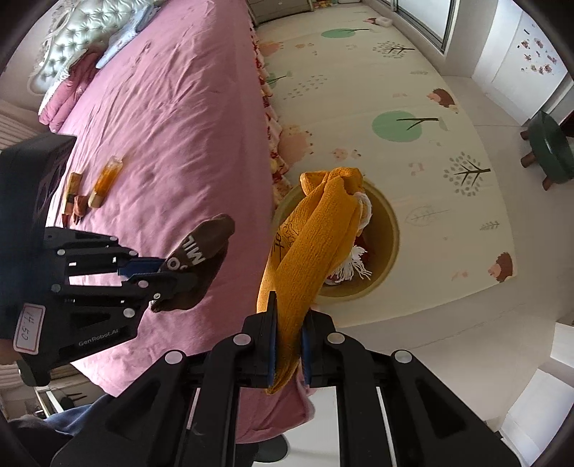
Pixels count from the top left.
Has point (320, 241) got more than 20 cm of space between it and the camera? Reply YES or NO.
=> NO
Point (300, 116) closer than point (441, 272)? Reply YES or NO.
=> NO
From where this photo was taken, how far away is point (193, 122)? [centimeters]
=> about 30 cm
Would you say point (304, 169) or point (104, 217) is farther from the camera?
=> point (304, 169)
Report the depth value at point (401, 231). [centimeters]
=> about 67 cm
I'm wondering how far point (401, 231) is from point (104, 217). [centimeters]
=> about 82 cm
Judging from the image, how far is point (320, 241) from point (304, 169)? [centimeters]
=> about 73 cm
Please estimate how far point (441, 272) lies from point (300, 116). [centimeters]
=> about 80 cm
